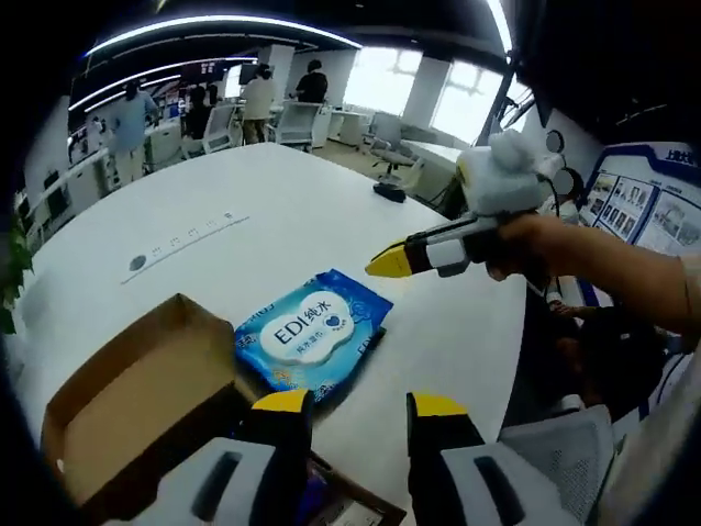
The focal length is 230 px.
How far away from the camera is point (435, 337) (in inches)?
11.88

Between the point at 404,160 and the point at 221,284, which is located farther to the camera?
the point at 404,160

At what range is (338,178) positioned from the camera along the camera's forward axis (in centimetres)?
68.6

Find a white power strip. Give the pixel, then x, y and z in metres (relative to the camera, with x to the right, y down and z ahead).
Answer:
(187, 243), at (-0.299, -0.044, 0.348)

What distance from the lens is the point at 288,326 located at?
0.754 feet

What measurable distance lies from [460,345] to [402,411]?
14.4 centimetres

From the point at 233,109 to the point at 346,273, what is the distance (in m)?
2.598

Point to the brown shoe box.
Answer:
(131, 401)

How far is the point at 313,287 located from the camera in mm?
284

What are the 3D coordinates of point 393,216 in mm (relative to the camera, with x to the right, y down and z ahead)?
(105, -114, 553)

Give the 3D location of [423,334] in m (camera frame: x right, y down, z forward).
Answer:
(0.103, 0.099, 0.303)

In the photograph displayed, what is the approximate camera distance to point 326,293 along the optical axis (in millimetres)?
280

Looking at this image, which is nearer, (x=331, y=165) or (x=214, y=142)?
(x=331, y=165)

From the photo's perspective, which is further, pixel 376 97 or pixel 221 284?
pixel 376 97

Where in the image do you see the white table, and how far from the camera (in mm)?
[273, 196], 525 mm

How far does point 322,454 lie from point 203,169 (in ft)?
2.710

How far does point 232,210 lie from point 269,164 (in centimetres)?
33.6

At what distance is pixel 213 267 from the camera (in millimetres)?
320

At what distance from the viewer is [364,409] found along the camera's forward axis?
0.211 meters

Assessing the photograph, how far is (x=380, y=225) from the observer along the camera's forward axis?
19.88 inches
